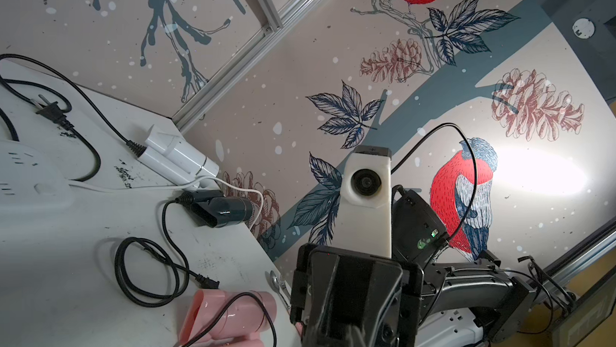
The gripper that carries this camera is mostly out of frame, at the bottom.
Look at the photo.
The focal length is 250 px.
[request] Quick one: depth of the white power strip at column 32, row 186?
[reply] 28.3 cm
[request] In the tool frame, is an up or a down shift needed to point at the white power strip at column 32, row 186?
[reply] down
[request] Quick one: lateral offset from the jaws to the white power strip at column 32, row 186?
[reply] 33.7 cm to the left
